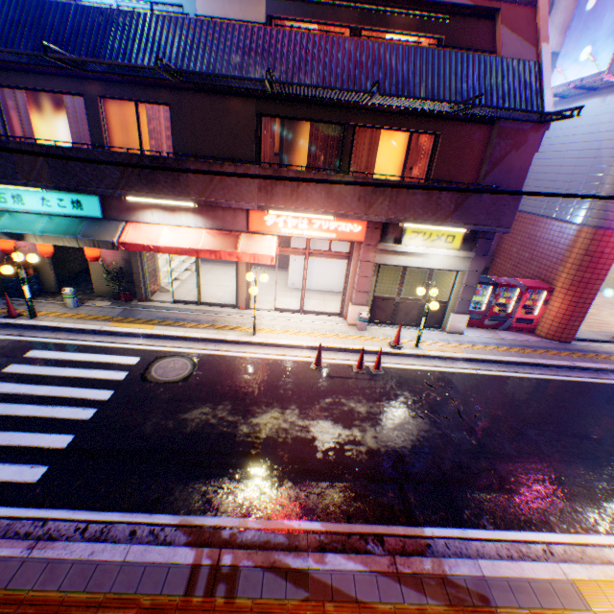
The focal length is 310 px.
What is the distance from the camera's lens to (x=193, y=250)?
1027 centimetres

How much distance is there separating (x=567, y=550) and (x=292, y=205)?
982cm

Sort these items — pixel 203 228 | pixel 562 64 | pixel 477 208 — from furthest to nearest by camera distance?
pixel 562 64 → pixel 203 228 → pixel 477 208

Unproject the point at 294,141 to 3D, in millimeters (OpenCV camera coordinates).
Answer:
(-439, -5605, 10398)

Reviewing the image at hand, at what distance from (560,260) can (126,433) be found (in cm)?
1557

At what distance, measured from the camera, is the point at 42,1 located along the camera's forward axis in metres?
8.16

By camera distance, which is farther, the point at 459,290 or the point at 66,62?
the point at 459,290

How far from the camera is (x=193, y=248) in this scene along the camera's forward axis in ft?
33.6

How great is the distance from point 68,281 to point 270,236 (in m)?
9.67

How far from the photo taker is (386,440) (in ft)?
24.1

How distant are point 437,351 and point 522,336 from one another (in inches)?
183

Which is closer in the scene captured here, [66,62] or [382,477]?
[382,477]

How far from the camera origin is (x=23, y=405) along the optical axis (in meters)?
7.28

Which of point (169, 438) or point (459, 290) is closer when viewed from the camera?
point (169, 438)

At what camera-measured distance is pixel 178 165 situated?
29.2ft

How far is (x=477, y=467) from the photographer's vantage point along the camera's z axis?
6.89 metres

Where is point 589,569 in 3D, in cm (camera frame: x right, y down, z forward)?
(464, 431, 504)

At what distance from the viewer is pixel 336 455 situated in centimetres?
684

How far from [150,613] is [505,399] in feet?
31.5

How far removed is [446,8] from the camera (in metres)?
9.24

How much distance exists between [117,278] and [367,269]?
9.43 metres

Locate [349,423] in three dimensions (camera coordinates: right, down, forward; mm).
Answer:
(1075, 2935, 7730)

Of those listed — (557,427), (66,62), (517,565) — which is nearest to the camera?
(517,565)
